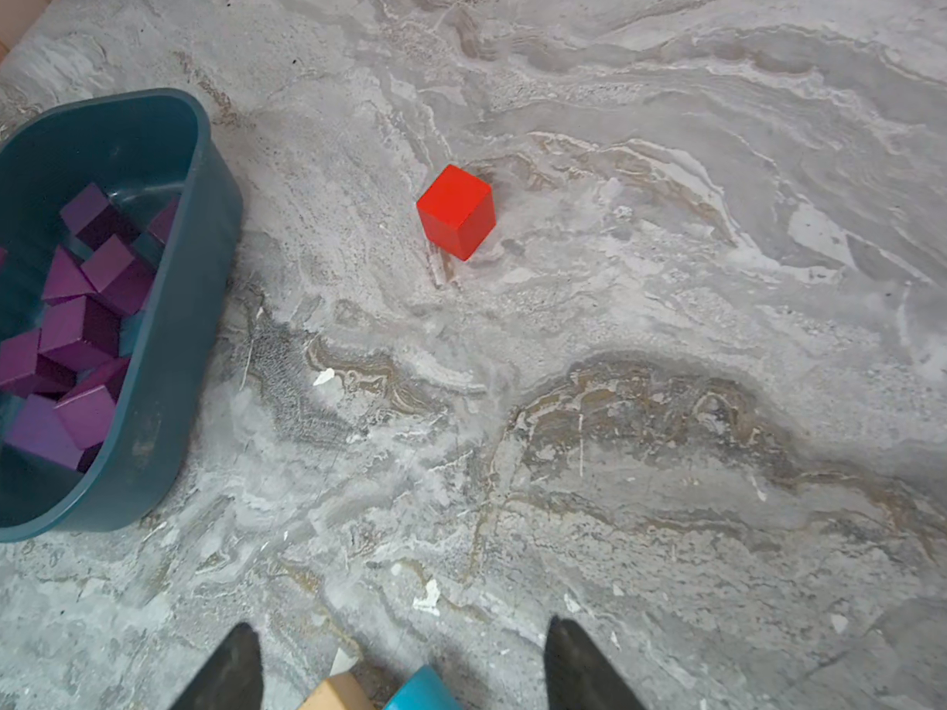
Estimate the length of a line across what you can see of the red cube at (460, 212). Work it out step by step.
True size ~ 3.9 cm
Edges: (429, 188), (487, 234)
Size in pixels = sqrt((487 - 429)**2 + (234 - 188)**2) = 74 px
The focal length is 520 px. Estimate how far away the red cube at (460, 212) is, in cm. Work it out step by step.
Depth = focal length * true size / size in pixels = 520 * 3.9 / 74 = 27.4 cm
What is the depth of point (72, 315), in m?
0.31
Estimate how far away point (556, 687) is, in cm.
8.9
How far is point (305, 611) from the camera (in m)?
0.24
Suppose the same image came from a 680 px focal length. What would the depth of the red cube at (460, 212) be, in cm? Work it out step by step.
Depth = focal length * true size / size in pixels = 680 * 3.9 / 74 = 35.8 cm
